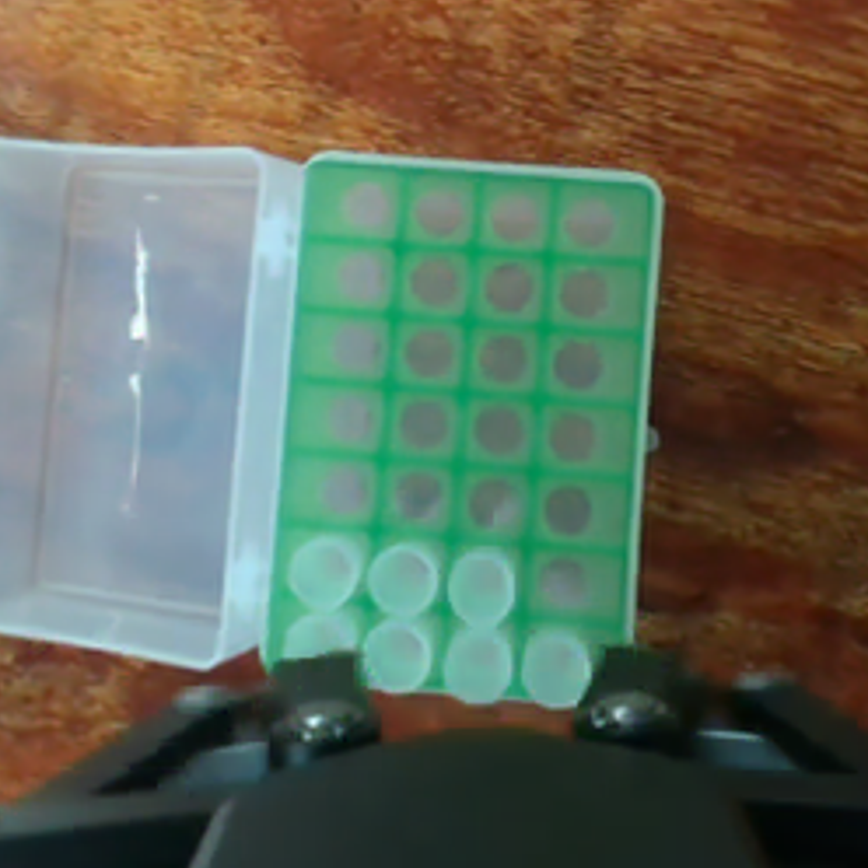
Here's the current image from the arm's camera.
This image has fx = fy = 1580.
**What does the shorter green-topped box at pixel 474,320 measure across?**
Approx. 8.3 cm

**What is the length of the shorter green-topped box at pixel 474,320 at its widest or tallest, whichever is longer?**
Approx. 12.1 cm

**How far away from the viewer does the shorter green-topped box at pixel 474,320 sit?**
Approx. 36.9 cm

